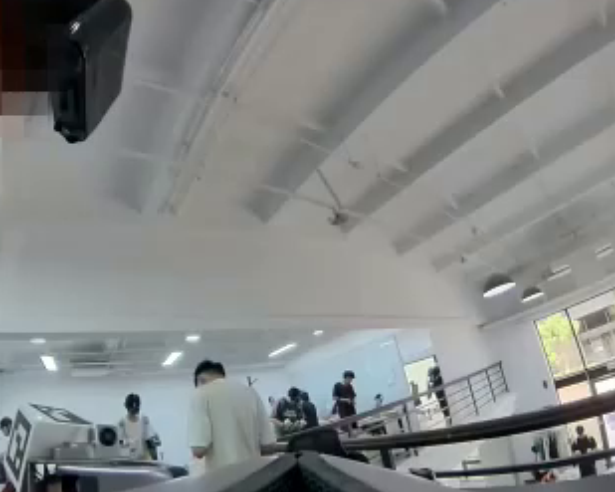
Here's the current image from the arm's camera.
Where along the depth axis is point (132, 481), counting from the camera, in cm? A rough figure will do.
15
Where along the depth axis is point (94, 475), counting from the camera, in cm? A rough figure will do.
15
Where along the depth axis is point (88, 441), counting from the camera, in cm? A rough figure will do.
20
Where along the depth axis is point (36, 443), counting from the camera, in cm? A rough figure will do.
16
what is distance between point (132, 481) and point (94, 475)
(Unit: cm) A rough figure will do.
4
